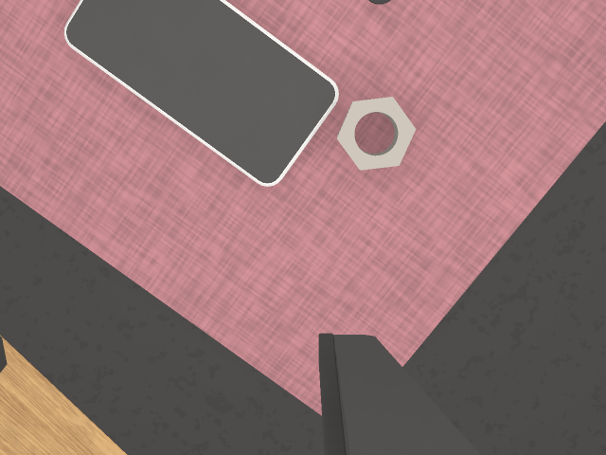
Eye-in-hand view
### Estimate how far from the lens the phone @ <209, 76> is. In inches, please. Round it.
14

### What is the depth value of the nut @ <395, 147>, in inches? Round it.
14

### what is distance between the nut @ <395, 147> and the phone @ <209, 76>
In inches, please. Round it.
5

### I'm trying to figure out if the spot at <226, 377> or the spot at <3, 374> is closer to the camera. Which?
spot at <226, 377>

